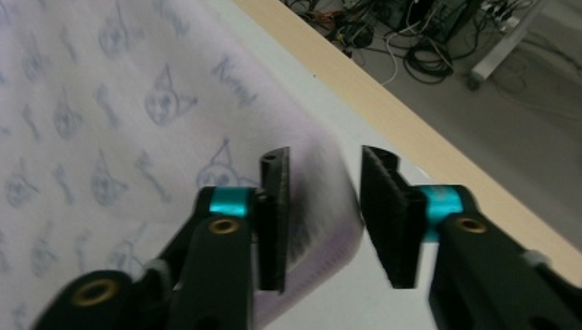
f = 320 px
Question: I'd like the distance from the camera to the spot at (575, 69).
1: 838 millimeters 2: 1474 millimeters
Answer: 2

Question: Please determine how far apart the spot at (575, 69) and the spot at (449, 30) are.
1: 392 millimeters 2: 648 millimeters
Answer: 2

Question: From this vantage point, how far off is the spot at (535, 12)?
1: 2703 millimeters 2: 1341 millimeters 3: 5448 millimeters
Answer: 2

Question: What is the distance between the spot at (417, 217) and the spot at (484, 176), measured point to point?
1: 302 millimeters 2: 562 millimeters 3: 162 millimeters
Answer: 1

